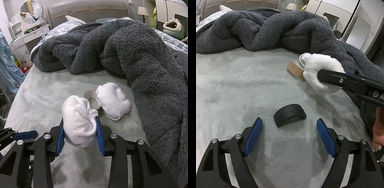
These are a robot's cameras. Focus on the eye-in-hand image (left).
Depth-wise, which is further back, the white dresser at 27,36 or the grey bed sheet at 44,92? The white dresser
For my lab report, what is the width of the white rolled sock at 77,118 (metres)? 0.038 m
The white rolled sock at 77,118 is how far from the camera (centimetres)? 9.4 cm
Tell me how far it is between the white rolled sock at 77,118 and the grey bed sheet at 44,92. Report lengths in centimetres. 21.4 cm
